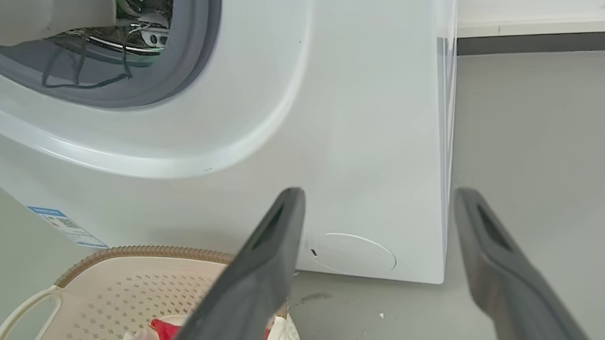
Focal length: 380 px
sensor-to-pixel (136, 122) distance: 41.7 cm.
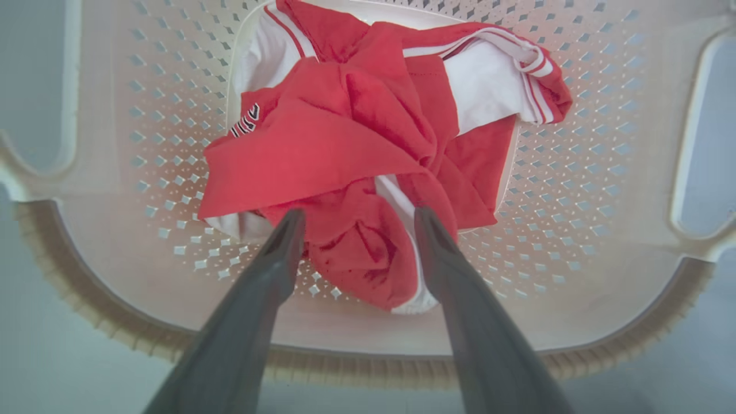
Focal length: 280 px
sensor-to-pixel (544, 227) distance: 22.7 cm.
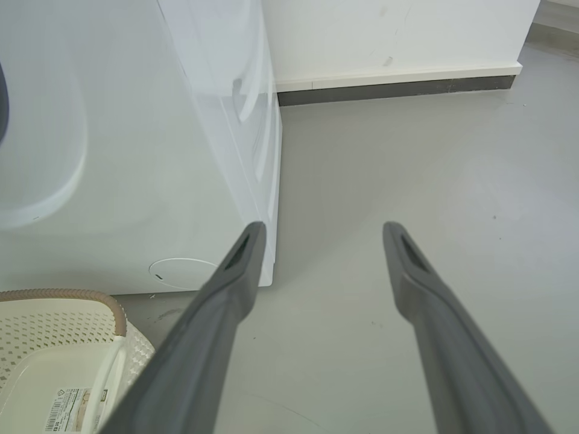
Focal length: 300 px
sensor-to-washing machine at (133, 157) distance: 28.0 cm.
